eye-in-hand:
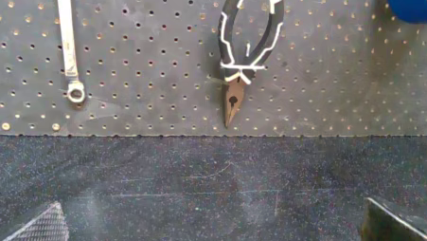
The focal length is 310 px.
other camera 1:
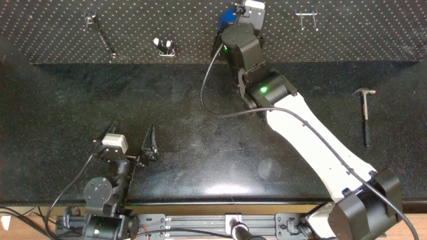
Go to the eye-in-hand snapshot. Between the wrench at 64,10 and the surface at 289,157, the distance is 28.8cm.
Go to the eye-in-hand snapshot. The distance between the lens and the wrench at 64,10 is 28.3cm.
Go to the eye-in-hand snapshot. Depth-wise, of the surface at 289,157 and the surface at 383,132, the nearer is the surface at 289,157.
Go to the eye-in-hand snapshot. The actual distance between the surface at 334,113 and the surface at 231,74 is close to 16.4cm.
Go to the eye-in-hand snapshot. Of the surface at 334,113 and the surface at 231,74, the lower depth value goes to the surface at 231,74.
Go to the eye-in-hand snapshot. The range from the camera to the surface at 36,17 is 28.5cm.
